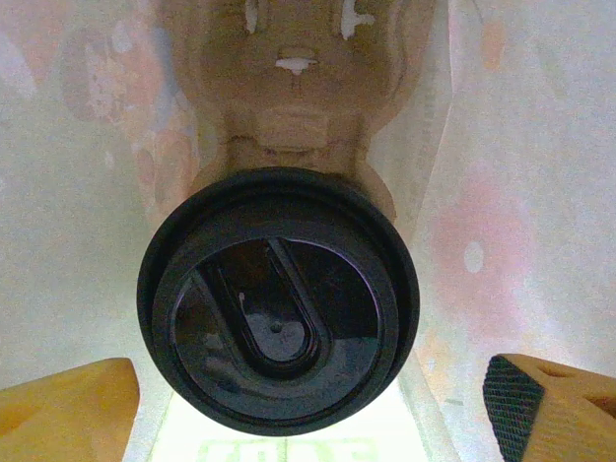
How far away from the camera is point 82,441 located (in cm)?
7.2

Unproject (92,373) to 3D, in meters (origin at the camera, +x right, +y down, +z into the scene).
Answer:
(-0.045, 0.030, 0.080)

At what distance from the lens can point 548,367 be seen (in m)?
0.081

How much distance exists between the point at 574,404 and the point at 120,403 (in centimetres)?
9.0

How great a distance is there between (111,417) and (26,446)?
0.99 inches

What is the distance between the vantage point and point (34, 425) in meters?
0.062

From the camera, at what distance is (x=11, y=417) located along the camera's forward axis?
70 mm

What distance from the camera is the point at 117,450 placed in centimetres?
8.4

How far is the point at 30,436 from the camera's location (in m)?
0.060

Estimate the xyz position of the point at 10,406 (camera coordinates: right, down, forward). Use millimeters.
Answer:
(-54, 32, 70)

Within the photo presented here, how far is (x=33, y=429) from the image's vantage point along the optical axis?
0.061 metres

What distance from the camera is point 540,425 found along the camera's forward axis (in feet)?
0.241

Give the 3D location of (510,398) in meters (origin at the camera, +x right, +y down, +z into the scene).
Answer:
(0.044, 0.036, 0.083)

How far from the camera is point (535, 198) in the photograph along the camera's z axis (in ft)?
0.701
